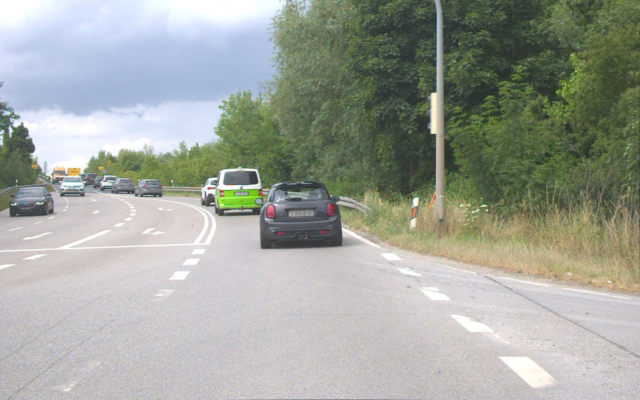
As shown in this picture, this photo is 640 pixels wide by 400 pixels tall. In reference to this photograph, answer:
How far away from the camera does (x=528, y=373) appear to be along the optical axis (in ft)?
29.6

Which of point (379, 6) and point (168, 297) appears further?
point (379, 6)

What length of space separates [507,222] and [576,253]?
330 cm

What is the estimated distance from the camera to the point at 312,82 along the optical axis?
46436mm

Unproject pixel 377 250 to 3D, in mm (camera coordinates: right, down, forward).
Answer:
(1176, 1078, 22598)

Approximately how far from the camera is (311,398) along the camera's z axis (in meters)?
8.06

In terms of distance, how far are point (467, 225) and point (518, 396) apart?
15.2 m

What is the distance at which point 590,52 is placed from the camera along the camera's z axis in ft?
118

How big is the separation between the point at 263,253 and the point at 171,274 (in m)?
5.10

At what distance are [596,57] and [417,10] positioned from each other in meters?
7.43

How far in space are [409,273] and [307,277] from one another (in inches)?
64.9

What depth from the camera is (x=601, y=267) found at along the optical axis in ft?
58.2

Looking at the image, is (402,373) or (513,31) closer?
(402,373)

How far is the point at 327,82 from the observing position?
154ft

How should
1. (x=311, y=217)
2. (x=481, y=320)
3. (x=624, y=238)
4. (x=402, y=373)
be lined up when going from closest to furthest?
1. (x=402, y=373)
2. (x=481, y=320)
3. (x=624, y=238)
4. (x=311, y=217)

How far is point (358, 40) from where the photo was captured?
39612mm

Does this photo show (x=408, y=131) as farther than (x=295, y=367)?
Yes

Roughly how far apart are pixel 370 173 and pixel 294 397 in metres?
42.0

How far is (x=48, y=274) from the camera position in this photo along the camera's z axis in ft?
61.0

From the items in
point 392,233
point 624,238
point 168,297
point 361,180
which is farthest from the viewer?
point 361,180

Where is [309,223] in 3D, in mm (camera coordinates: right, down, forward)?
(-178, 556, 23211)

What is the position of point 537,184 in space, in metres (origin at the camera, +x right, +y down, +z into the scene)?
(4.57, -0.23, 23.73)

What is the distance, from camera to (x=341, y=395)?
8.11 meters
